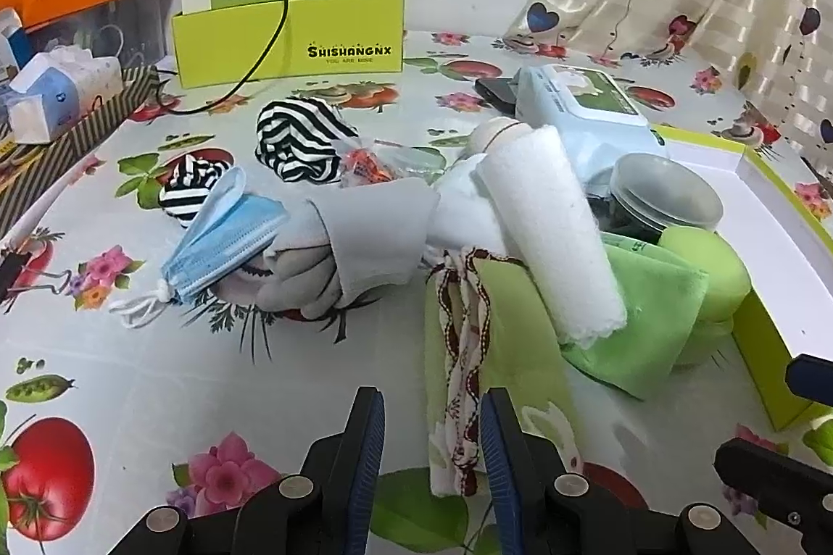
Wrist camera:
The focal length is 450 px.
(1) Can u tell how long the white towel seen at (529, 180) is
Report lengths in centimeters.
Solution: Probably 9.8 cm.
(2) Compare the blue face mask seen at (235, 225) with the white towel seen at (529, 180): which one is closer to the camera?
Solution: That would be the white towel.
(3) Give me the direct distance from the green towel seen at (662, 290) to the blue face mask seen at (235, 225). Report lengths in centimeters.
Solution: 21.6 cm
